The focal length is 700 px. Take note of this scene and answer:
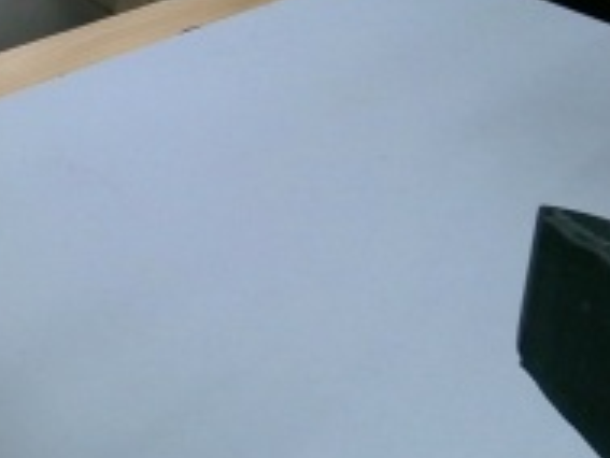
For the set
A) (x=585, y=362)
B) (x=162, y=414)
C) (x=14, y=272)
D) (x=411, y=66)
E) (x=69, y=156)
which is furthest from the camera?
(x=411, y=66)

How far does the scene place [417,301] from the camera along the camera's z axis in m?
0.355

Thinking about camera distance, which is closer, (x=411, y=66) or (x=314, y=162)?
(x=314, y=162)

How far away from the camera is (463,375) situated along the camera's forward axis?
0.325 m

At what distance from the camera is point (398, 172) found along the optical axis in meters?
0.430

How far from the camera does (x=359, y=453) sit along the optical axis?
0.949ft

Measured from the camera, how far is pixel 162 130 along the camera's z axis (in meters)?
0.436

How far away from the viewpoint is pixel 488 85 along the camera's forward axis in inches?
20.39

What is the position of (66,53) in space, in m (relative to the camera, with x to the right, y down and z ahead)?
(-0.188, -0.140, 0.527)

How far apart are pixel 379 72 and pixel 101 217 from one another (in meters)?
0.243

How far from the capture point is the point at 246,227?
0.379 meters

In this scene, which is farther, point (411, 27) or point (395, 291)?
point (411, 27)

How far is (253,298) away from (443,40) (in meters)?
0.313

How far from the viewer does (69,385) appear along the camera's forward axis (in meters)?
0.290

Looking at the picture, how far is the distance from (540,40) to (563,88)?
2.88 inches

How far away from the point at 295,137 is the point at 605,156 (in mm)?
187

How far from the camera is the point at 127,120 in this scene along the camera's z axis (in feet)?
1.442

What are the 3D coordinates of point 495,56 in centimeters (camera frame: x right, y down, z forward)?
(13.8, -12.9, 55.2)

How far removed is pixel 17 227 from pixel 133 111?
0.418 feet

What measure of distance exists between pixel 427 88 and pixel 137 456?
0.336 metres

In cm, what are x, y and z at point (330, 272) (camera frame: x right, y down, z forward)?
(1.1, 2.2, 36.2)

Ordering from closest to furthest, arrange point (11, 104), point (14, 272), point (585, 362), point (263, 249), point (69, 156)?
point (585, 362)
point (14, 272)
point (263, 249)
point (69, 156)
point (11, 104)
